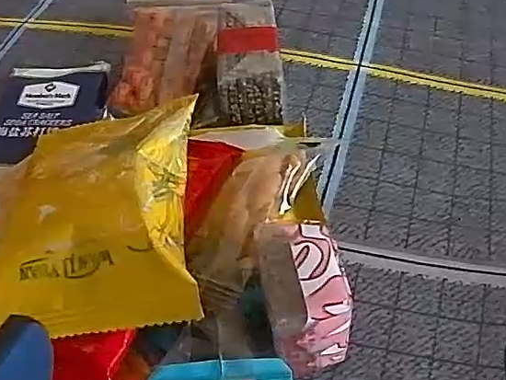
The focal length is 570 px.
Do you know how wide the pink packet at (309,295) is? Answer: ~0.9 in.
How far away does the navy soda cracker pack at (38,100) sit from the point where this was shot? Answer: ~9.9 in.
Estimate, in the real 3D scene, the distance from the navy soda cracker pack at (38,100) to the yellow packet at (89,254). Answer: ~4.7 in.
